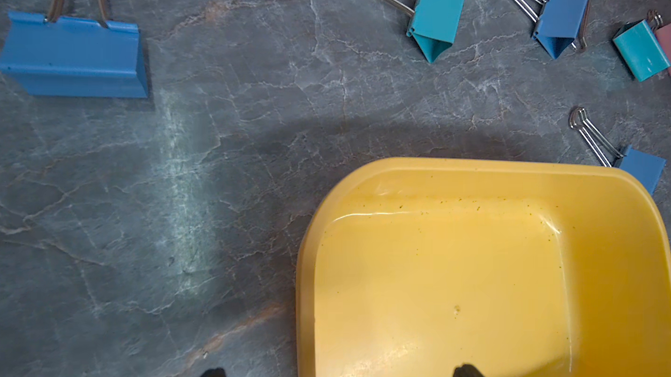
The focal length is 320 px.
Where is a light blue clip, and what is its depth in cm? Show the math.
Position in the image: (635, 40)
Edge pixels: (626, 23), (654, 74)
Size in pixels = √((654 - 626)² + (74 - 23)²) = 58 px
Real size ≈ 5.5 cm
Depth = focal length × real size / size in pixels = 320 × 5.5 / 58 = 30.3 cm
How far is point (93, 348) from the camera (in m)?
0.15
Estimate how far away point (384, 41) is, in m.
0.22
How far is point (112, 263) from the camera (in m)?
0.16
